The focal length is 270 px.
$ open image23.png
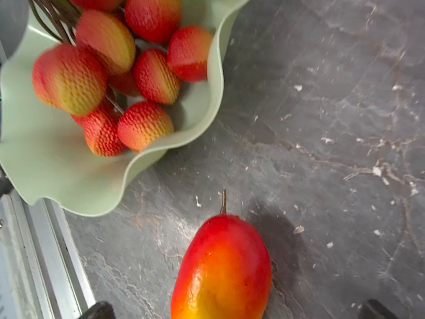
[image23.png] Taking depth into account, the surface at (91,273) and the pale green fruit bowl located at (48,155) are 9.6 centimetres apart.
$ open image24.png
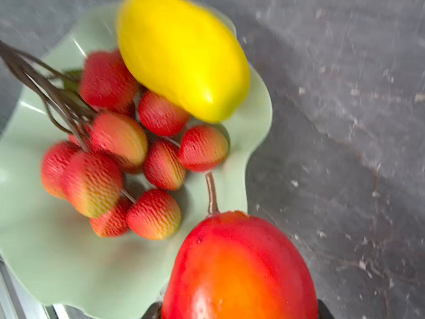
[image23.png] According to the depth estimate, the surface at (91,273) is 23.0 centimetres from the camera.
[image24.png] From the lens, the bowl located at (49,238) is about 22.2 centimetres away.
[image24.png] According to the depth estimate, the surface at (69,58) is 25.2 centimetres from the camera.
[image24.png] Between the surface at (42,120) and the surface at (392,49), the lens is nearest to the surface at (392,49).
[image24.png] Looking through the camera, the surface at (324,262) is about 18.5 centimetres away.
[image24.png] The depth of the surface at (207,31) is 14.5 centimetres.
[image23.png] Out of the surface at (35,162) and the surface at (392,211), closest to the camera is the surface at (392,211).
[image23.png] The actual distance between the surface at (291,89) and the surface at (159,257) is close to 14.9 centimetres.
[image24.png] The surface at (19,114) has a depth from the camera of 25.0 centimetres.
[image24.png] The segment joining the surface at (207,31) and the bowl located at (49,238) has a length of 19.1 centimetres.
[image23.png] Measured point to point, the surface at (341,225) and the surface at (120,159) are 17.0 centimetres apart.
